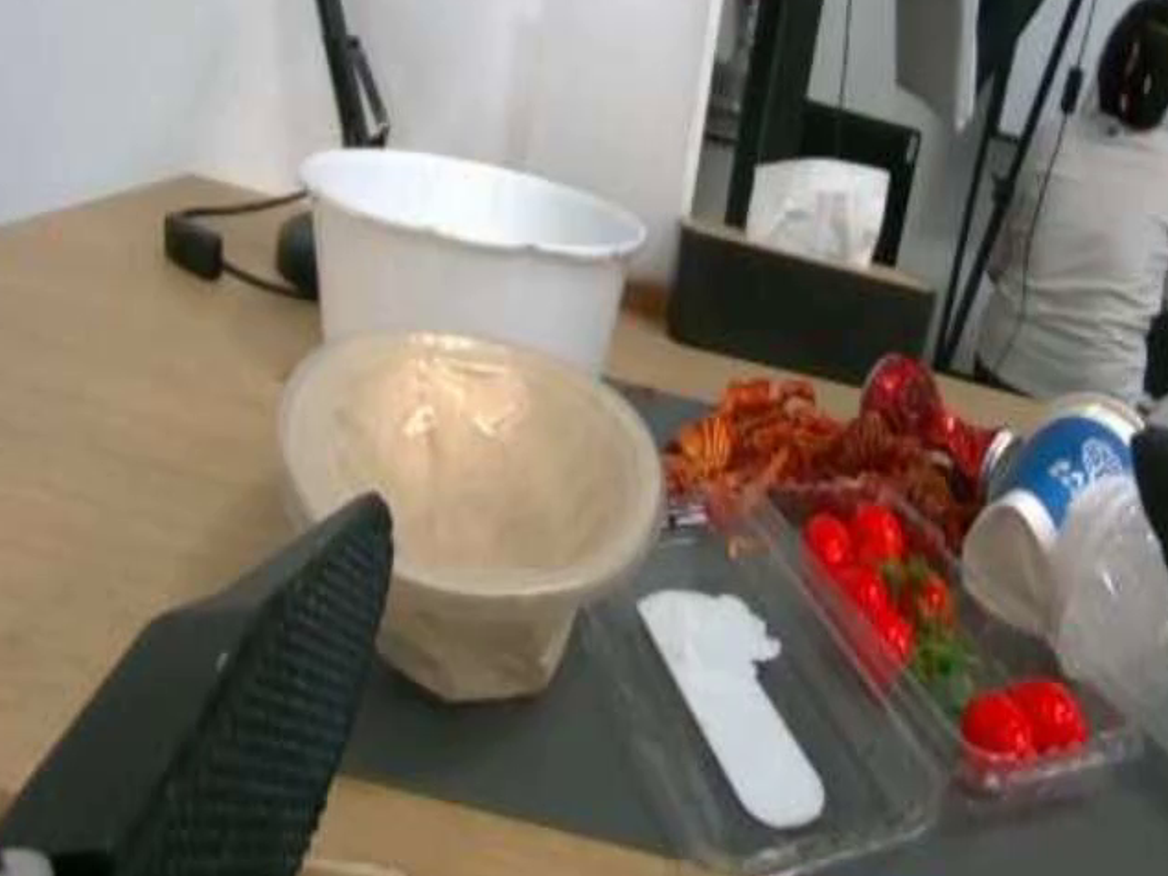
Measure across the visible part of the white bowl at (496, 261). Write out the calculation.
Actual span ≈ 18.1 cm
Edges: (314, 238), (622, 277)
Apparent span = √((622 - 314)² + (277 - 238)²) = 310 px
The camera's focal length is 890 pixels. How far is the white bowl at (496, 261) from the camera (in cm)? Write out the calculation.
Depth = focal length × actual span / apparent span = 890 × 18.1 / 310 = 52.0 cm
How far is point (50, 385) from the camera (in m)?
0.457
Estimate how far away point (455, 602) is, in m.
0.257
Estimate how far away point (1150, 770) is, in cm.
39.0
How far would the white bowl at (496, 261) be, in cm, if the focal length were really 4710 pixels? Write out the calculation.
Depth = focal length × actual span / apparent span = 4710 × 18.1 / 310 = 275.0 cm
